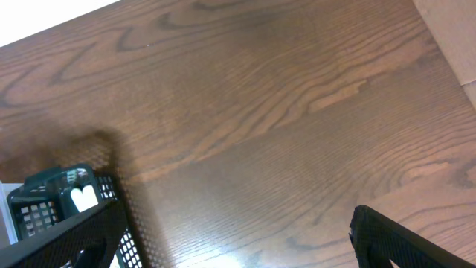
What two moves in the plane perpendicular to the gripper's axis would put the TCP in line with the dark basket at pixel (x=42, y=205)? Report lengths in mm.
The sideways and vertical offset from the gripper's axis to the dark basket at pixel (x=42, y=205) is 310 millimeters left and 193 millimeters down.
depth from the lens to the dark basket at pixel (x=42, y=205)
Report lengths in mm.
Looking through the camera, the dark basket is about 381 millimeters away.
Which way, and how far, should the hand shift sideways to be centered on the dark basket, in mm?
With respect to the gripper tips, the lateral displacement of the dark basket is 310 millimeters left.
